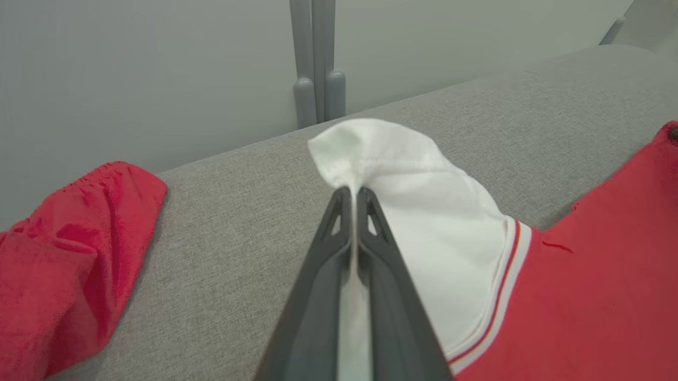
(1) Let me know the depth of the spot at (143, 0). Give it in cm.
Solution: 36.2 cm
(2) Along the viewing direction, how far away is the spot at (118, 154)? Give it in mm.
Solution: 506 mm
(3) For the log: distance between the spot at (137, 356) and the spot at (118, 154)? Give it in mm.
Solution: 455 mm
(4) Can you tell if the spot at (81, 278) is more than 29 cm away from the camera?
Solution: no
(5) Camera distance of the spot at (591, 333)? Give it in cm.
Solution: 16.9 cm
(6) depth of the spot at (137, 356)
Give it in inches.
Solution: 6.7 in
